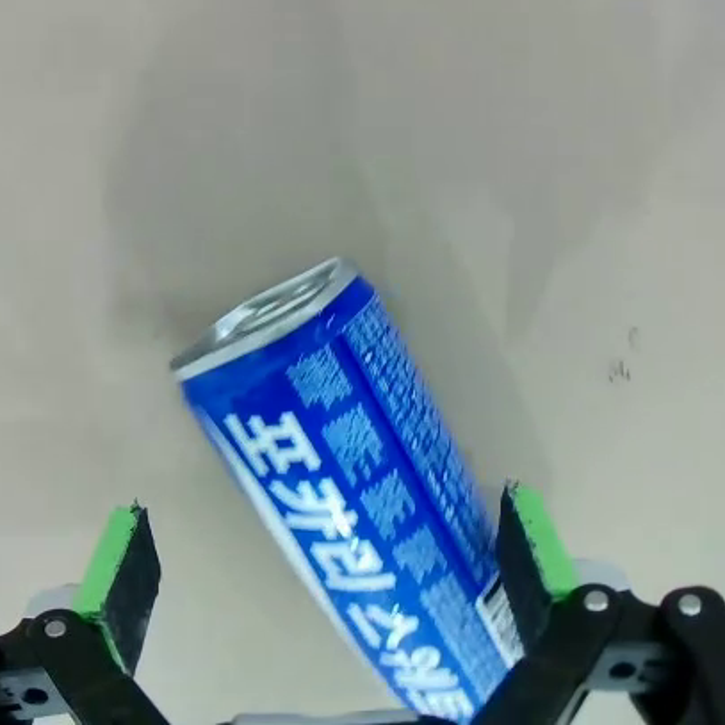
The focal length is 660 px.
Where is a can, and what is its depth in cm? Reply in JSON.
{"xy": [339, 439], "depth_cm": 13.8}
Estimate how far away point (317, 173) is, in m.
0.174
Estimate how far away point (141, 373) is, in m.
0.178
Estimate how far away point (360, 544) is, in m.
0.143
